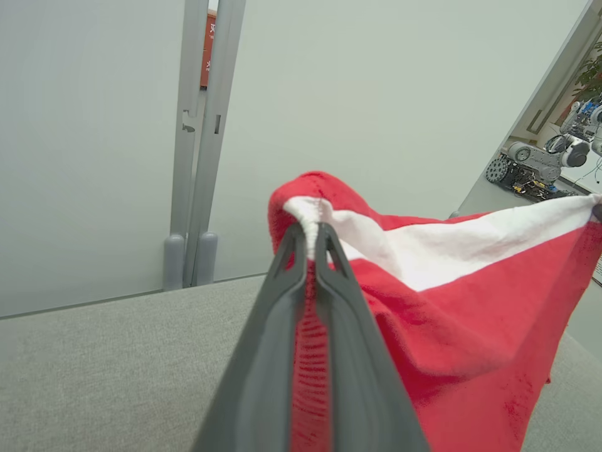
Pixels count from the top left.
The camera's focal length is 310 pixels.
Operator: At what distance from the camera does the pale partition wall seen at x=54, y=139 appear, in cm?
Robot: 42.5 cm.
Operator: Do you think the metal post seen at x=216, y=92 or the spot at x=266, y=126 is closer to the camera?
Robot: The metal post seen at x=216, y=92.
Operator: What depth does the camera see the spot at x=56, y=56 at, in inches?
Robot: 14.6 in.
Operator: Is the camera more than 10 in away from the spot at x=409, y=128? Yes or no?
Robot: Yes.
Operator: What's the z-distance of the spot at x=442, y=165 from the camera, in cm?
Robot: 92.4 cm.
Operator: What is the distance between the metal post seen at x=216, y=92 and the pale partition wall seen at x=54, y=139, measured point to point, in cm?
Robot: 24.8 cm.
